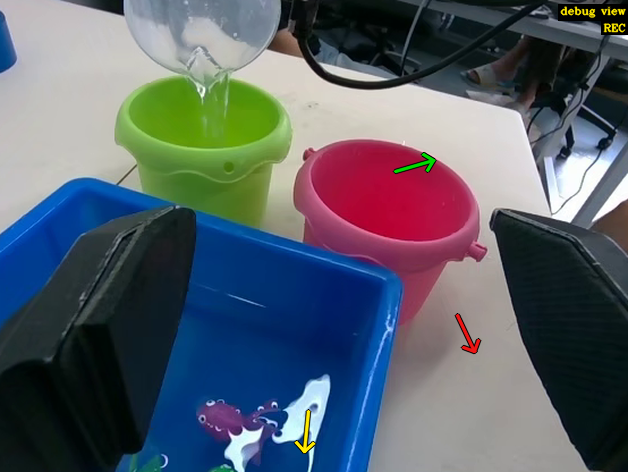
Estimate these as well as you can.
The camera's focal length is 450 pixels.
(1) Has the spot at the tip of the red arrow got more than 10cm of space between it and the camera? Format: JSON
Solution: {"result": true}
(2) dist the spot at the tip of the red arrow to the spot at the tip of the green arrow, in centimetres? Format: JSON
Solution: {"result_cm": 12.3}
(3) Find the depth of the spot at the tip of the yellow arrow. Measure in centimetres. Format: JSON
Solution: {"result_cm": 19.9}
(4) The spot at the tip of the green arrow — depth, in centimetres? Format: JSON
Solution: {"result_cm": 28.0}
